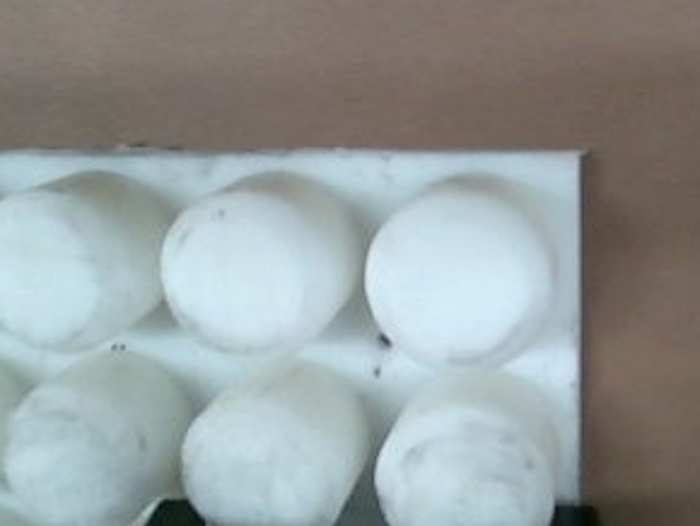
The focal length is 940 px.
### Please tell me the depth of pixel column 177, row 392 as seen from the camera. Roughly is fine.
0.16 meters

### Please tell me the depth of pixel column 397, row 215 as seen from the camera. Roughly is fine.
0.13 meters

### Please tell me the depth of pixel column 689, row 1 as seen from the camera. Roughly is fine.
0.13 meters

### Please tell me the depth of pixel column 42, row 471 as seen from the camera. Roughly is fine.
0.15 meters

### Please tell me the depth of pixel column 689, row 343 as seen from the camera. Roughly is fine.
0.14 meters

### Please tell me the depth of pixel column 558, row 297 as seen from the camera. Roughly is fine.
0.14 meters

